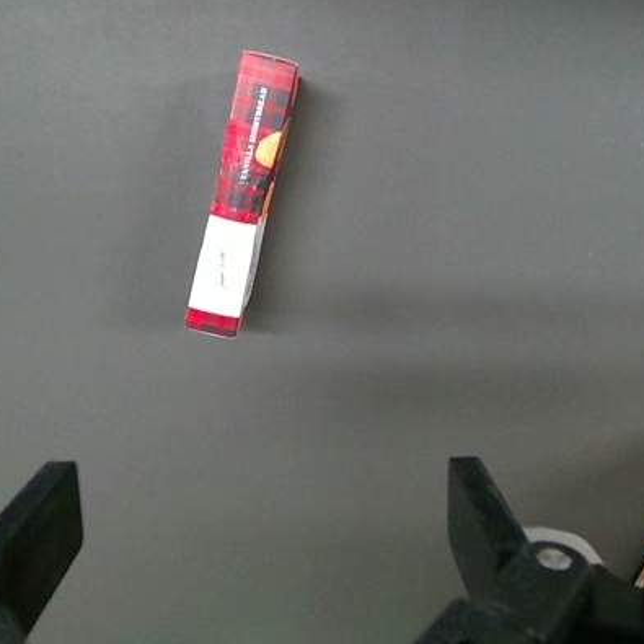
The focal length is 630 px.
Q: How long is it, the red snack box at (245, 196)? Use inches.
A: 8.8
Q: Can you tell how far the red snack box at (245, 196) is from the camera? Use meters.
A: 0.455
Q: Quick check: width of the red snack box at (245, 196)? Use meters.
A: 0.043
